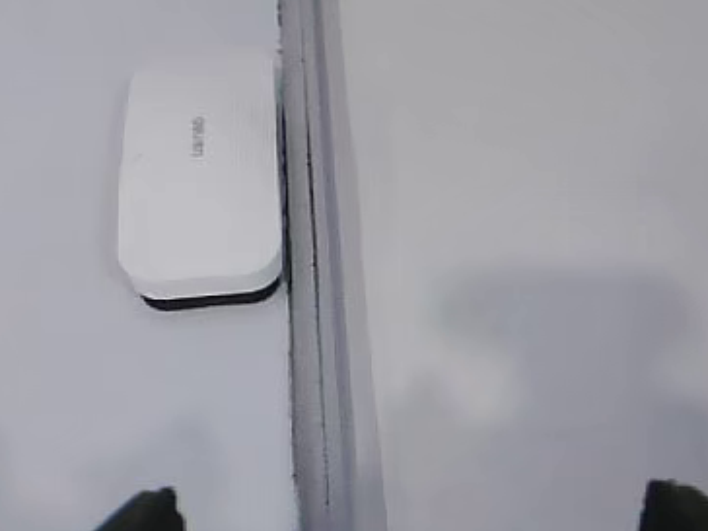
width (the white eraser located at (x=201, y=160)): 6 centimeters.
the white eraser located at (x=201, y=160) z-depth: 40 centimeters.
